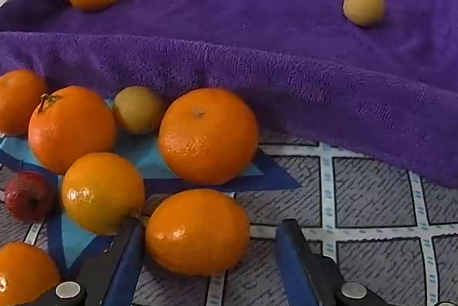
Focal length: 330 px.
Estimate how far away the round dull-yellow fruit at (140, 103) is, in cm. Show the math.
Actual span ~ 2.2 cm
Edge pixels: (127, 130), (148, 89)
Apparent span = sqrt((148 - 127)**2 + (130 - 89)**2) = 46 px
Distance from the camera = focal length * actual span / apparent span = 330 * 2.2 / 46 = 15.8 cm
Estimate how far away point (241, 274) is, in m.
0.115
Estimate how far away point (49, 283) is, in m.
0.103
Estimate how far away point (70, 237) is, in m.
0.130
